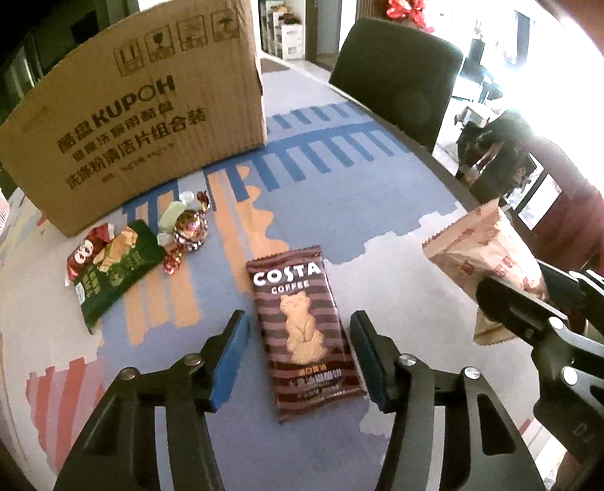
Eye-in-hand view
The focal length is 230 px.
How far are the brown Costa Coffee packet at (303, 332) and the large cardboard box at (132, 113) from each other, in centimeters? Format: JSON {"estimate_cm": 18.0}
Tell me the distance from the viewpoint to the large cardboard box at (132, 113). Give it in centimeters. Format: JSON {"estimate_cm": 10.6}
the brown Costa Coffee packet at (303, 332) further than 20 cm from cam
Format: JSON {"estimate": false}
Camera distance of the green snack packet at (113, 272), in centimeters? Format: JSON {"estimate_cm": 12.5}
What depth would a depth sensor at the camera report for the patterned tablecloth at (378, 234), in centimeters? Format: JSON {"estimate_cm": 15.1}
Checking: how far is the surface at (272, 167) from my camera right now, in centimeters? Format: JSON {"estimate_cm": 18.2}
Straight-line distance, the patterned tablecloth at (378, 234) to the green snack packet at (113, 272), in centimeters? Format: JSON {"estimate_cm": 18.8}
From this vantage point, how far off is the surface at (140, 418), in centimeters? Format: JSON {"estimate_cm": 4.7}
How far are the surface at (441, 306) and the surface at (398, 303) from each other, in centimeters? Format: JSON {"estimate_cm": 3.2}
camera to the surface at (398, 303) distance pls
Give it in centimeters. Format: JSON {"estimate_cm": 12.8}
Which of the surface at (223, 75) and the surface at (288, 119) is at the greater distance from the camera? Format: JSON {"estimate": "surface at (288, 119)"}
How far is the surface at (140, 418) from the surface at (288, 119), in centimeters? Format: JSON {"estimate_cm": 26.7}
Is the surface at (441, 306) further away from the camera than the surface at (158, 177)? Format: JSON {"estimate": false}
